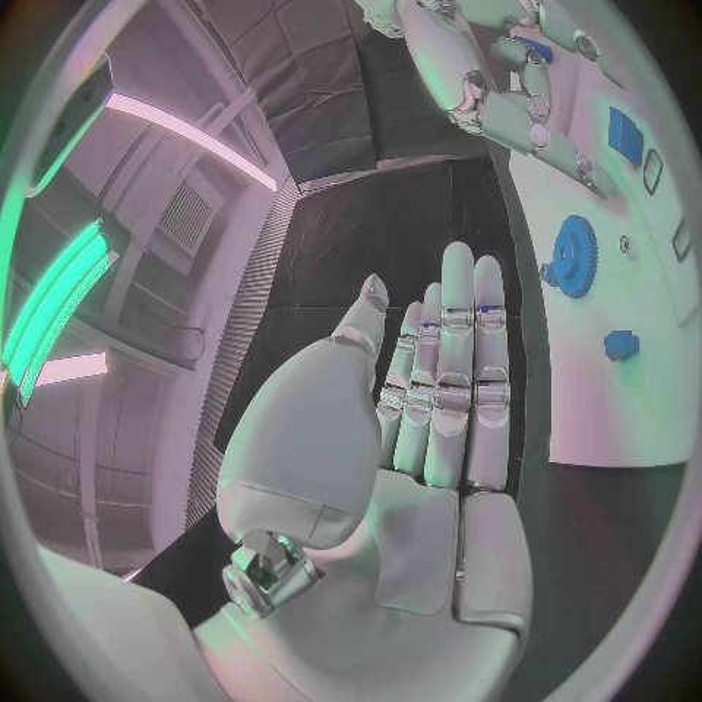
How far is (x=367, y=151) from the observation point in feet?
3.332

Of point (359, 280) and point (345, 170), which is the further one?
point (345, 170)

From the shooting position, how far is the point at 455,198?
2.555ft

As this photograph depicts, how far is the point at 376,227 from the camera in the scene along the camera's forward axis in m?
0.943

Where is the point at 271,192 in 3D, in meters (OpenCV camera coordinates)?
(-0.959, -1.495, 1.875)

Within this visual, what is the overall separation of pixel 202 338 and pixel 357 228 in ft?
5.196

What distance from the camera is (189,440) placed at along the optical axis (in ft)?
4.160

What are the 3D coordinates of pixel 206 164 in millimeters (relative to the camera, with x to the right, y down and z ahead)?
(-1645, -1694, 1445)

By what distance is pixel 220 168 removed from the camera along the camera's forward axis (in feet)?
5.235

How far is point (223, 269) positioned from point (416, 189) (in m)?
1.874

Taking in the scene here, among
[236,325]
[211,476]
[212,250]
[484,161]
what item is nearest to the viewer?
[484,161]

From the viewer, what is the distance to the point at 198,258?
164.7cm

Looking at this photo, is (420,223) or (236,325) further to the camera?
(236,325)

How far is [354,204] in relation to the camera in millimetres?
1072

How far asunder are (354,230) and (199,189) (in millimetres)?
1909

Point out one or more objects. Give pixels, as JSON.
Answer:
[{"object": "blue square", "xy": [628, 135]}, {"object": "gear", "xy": [574, 258]}]

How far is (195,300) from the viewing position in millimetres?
1612

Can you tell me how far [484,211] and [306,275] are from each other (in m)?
0.969
